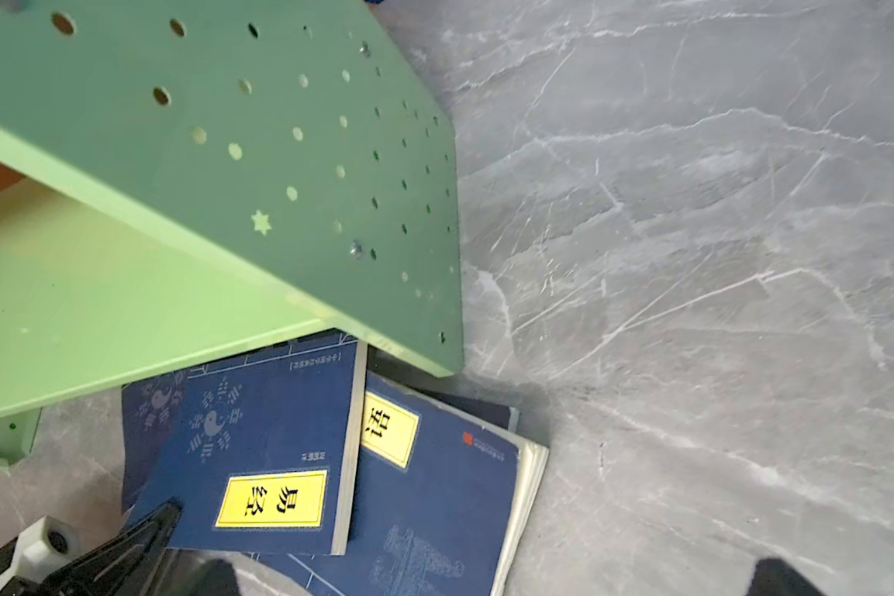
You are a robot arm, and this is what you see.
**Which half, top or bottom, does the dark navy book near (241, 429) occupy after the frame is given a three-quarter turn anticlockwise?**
top

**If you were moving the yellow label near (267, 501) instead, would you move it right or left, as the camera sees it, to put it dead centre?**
right

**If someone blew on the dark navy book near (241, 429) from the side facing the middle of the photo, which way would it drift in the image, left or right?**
left

